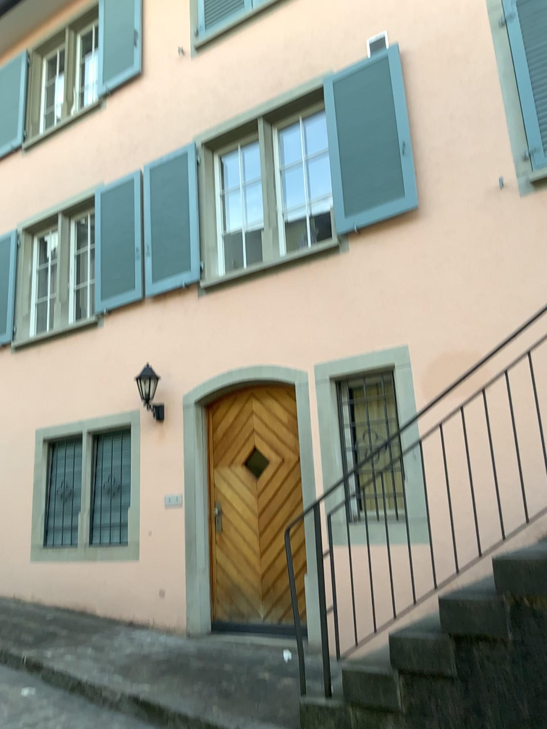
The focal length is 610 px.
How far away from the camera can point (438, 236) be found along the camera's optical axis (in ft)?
14.8

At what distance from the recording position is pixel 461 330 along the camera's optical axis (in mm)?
4316

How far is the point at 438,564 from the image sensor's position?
4.12 m

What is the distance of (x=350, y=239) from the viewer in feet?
16.1

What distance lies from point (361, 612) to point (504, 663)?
167cm

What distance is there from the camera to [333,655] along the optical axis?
129 inches

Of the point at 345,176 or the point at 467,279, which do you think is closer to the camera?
the point at 467,279

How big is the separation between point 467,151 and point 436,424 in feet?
6.64

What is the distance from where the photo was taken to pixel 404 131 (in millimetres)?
4762

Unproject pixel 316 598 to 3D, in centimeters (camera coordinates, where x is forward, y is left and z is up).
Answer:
(339, -23, -131)

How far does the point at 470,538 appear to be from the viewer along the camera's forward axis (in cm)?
403

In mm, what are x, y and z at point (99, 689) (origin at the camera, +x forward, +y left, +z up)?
(3949, 1131, -2114)

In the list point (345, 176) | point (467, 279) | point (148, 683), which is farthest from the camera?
point (345, 176)

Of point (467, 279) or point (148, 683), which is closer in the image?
point (148, 683)

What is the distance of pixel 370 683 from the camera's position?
306cm

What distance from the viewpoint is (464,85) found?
455 centimetres

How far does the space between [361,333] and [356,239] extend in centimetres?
77

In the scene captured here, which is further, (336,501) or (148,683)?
(336,501)

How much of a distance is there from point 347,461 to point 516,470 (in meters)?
1.29

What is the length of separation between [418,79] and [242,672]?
4.52m

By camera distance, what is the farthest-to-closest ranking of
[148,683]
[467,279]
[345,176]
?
1. [345,176]
2. [467,279]
3. [148,683]

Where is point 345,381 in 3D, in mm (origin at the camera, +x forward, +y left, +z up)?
(4898, -562, -154)

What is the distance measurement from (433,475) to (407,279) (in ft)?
4.81
